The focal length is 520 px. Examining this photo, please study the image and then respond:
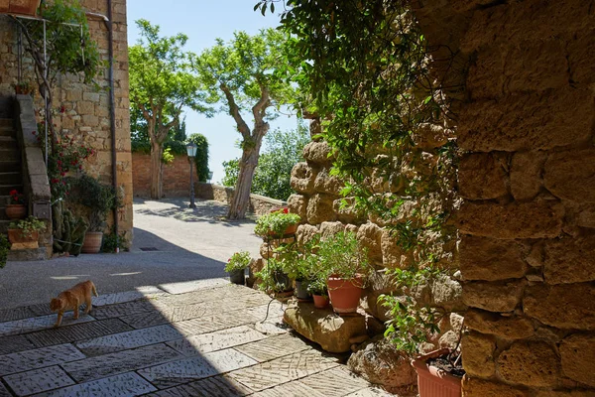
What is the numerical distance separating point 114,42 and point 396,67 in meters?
8.32

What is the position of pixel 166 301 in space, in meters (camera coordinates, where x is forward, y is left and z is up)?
(4.84, 1.21, -0.95)

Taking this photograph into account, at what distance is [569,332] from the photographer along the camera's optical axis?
179 centimetres

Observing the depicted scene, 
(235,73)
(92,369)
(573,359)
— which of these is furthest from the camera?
(235,73)

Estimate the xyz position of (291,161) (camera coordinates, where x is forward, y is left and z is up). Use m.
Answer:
(19.00, 0.23, 1.35)

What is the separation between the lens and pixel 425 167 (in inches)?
119

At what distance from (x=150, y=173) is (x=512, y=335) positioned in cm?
2150

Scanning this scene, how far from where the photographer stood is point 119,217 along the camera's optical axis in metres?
10.0

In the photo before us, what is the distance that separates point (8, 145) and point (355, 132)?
803cm

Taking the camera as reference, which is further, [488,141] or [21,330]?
[21,330]

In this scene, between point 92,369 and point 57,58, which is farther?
point 57,58

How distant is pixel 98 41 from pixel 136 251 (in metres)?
4.05

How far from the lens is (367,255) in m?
3.74

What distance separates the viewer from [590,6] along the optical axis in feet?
5.45

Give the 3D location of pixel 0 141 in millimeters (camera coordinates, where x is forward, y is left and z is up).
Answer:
(8844, 5009, 962)

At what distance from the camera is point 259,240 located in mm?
13227

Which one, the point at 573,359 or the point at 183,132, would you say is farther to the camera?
the point at 183,132

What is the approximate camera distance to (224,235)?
1374 cm

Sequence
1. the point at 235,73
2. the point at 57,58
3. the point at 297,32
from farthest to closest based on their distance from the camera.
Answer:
1. the point at 235,73
2. the point at 57,58
3. the point at 297,32

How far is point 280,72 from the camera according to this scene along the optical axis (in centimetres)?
299

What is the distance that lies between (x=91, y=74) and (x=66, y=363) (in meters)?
6.96

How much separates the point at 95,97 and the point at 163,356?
7.46 meters

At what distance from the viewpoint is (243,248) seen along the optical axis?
37.9ft
